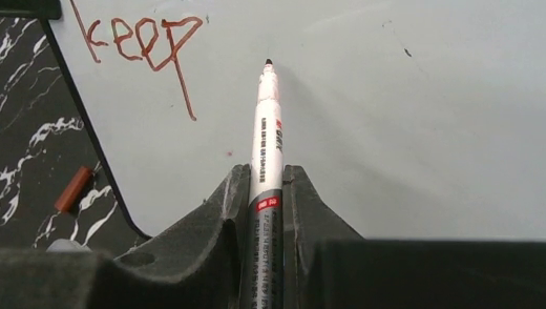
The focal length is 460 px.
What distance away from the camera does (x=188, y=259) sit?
0.244 ft

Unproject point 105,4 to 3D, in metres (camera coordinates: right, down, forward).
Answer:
(-0.084, -0.075, 0.225)

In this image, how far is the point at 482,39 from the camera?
0.540 feet

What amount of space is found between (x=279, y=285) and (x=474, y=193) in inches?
5.43

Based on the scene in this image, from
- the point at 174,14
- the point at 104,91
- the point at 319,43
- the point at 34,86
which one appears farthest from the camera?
the point at 34,86

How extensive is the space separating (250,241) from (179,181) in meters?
0.178

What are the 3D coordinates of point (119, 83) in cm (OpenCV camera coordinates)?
(-8.5, -4.0, 25.3)

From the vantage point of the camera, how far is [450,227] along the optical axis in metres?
0.223

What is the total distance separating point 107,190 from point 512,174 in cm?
32.0

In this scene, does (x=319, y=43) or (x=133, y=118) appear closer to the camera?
(x=319, y=43)

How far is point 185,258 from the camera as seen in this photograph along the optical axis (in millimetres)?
75

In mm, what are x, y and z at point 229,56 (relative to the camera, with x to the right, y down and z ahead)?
(-21, -47, 214)

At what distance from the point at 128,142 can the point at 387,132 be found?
0.158m

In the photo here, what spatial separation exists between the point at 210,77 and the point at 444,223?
136 mm

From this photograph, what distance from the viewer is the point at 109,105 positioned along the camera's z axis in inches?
10.50

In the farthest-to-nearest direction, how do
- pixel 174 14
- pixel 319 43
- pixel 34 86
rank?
1. pixel 34 86
2. pixel 174 14
3. pixel 319 43

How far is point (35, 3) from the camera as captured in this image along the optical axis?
23.2 centimetres

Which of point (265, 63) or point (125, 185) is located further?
point (125, 185)

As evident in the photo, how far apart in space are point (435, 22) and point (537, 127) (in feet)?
0.194

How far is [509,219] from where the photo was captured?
20.6 centimetres

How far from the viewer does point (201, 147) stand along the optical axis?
0.849ft

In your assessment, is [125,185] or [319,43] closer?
[319,43]

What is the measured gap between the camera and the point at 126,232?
1.228 feet
